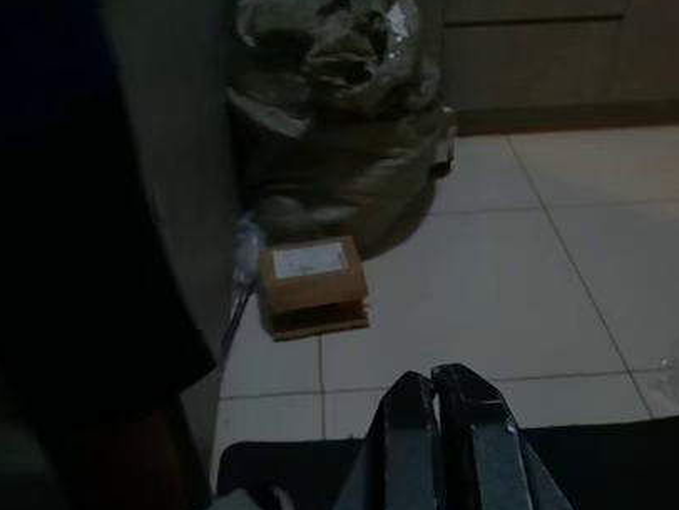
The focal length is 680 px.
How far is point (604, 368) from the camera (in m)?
1.254
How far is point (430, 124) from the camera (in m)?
1.523
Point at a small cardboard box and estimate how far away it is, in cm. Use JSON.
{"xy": [311, 290], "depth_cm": 132.0}
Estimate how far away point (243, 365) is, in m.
1.293
